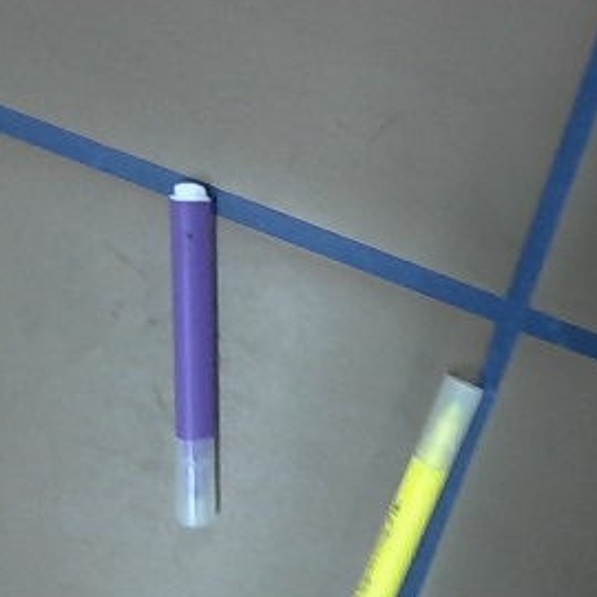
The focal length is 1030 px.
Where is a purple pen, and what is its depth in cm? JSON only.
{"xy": [193, 220], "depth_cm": 38.9}
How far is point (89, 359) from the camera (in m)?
0.412
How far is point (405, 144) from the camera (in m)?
0.395
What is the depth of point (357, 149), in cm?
39.6
